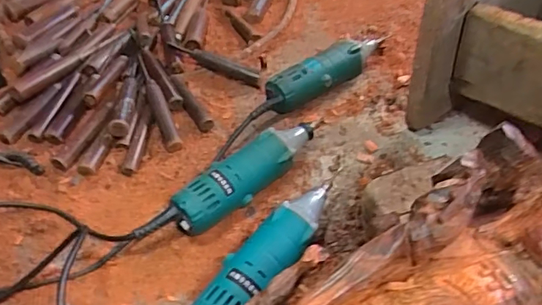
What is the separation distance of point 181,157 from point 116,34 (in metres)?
0.282

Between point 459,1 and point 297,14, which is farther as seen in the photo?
point 297,14

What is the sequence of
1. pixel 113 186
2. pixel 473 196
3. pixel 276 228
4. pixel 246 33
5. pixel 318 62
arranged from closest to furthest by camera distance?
pixel 473 196 < pixel 276 228 < pixel 113 186 < pixel 318 62 < pixel 246 33

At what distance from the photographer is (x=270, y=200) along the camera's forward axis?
57.1cm

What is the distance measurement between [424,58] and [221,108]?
277 millimetres

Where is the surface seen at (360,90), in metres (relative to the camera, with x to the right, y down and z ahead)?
(0.127, -0.088, 0.709)

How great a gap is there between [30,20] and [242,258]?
1.917 feet

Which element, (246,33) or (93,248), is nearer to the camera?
(93,248)

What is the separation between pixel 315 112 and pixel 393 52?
0.637ft

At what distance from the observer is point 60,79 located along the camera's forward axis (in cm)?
69.7

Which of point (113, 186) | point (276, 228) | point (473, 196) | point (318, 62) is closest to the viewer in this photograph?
point (473, 196)

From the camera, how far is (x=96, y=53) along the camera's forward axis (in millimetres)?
752

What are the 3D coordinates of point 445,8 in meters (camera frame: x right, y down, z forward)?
(0.179, -0.147, 0.511)

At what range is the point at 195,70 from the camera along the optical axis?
0.722 metres

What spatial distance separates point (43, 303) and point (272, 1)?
608 mm

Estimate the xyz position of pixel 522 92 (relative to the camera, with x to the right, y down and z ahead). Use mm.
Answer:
(275, -65, 546)

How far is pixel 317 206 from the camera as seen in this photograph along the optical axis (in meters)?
0.520

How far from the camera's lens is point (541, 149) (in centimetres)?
62.7

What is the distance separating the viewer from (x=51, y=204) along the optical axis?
57.4cm

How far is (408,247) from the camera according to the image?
297 millimetres

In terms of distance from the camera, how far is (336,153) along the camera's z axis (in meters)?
0.627

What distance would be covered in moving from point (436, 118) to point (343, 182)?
0.163 m

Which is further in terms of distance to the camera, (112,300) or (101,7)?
(101,7)
